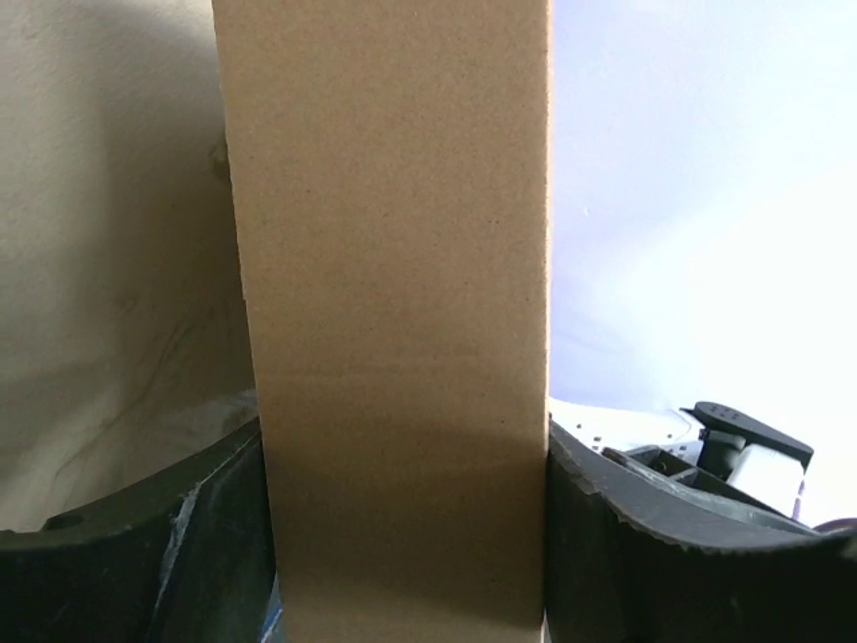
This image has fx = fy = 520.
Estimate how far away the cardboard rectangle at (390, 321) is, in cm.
10.5
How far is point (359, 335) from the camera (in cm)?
10.7
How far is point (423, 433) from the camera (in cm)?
11.0
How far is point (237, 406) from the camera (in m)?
0.240
